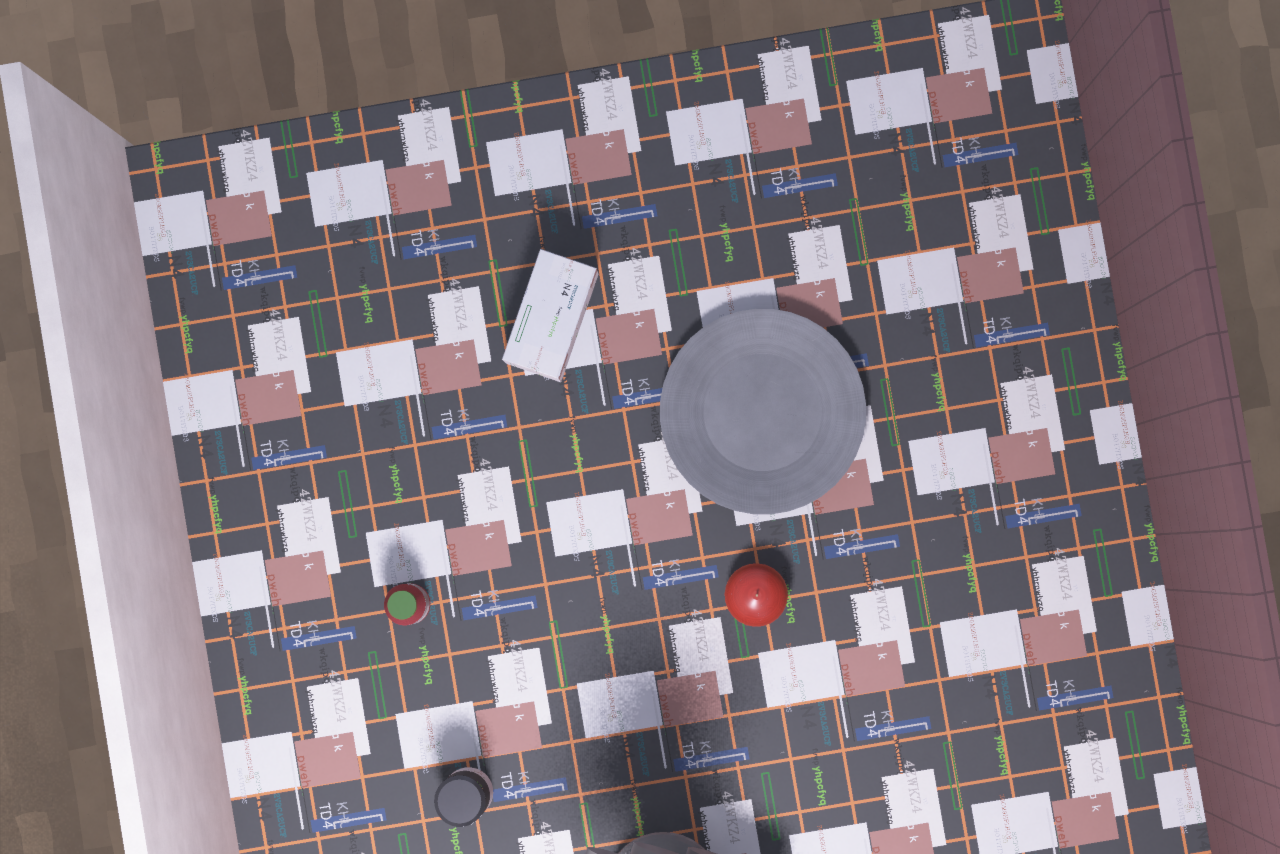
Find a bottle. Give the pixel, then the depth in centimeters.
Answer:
(407,604), 330.3 centimeters

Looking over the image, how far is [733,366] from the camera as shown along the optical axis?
3.403 meters

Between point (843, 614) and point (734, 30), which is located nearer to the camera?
point (843, 614)

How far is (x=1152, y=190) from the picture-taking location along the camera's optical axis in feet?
9.934

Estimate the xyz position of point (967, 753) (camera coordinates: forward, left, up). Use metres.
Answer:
(3.385, -0.351, -0.349)

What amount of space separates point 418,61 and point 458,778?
1.239 m

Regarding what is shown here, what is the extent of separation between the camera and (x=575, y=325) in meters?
3.339

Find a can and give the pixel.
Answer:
(463, 797)

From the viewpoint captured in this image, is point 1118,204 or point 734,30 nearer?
point 1118,204

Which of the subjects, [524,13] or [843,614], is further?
[524,13]

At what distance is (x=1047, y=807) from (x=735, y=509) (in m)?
0.461

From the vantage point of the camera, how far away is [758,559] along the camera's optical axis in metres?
3.398

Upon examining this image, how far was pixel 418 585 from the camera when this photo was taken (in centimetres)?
339.9

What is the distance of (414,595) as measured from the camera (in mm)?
3320

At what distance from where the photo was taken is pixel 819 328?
3383 millimetres

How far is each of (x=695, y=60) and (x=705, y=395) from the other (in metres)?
0.363

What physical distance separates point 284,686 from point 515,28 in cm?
112.8

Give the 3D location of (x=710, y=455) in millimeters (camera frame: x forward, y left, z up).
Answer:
(3396, -76, -31)

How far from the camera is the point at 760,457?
3.398 metres
